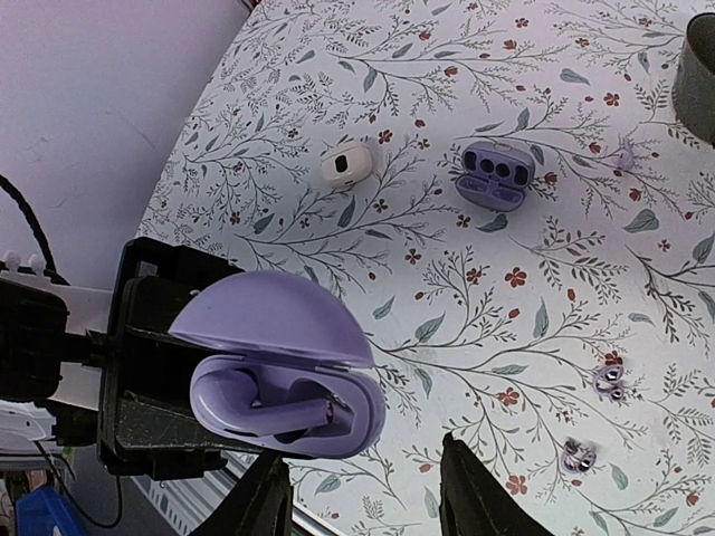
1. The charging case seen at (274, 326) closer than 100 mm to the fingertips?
yes
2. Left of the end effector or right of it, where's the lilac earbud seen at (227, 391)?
left
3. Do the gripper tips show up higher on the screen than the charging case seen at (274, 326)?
no
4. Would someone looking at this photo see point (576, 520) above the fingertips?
no
